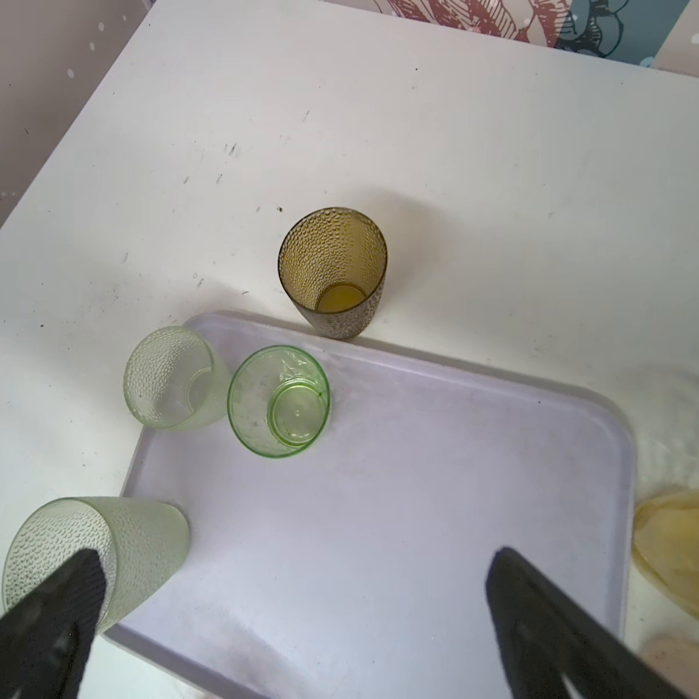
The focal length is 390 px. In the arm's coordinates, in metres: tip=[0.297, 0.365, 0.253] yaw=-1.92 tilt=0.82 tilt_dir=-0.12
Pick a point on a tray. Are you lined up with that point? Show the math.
Tray: pixel (322, 595)
Going straight down, the gripper lands at: (362, 509)
Error right in the image ≈ -0.034 m
Error up in the image ≈ -0.058 m
Image right, in the arm's axes = (cos(yaw), sin(yaw)) = (cos(-1.92), sin(-1.92)) = (-0.342, -0.940)
Image up, in the arm's axes = (-sin(yaw), cos(yaw)) = (0.940, -0.342)
Move = error right · image right + error up · image up = -0.034 · (-0.342, -0.940) + (-0.058) · (0.940, -0.342) = (-0.043, 0.052) m
New position = tip + move = (0.297, 0.365) + (-0.043, 0.052) = (0.254, 0.417) m
Length of the move = √((-0.043)² + 0.052²) = 0.067 m
Lined up (within 0.02 m)? 0.067 ≥ 0.02, so no
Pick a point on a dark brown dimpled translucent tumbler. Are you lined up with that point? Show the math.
Dark brown dimpled translucent tumbler: pixel (334, 246)
Going straight down, the gripper lands at: (362, 509)
Error right in the image ≈ -0.006 m
Error up in the image ≈ 0.189 m
Image right, in the arm's axes = (cos(yaw), sin(yaw)) = (cos(-1.92), sin(-1.92)) = (-0.342, -0.940)
Image up, in the arm's axes = (-sin(yaw), cos(yaw)) = (0.940, -0.342)
Move = error right · image right + error up · image up = -0.006 · (-0.342, -0.940) + 0.189 · (0.940, -0.342) = (0.180, -0.059) m
New position = tip + move = (0.297, 0.365) + (0.180, -0.059) = (0.477, 0.306) m
Length of the move = √(0.180² + (-0.059)²) = 0.189 m
Lined up (within 0.02 m)? 0.189 ≥ 0.02, so no
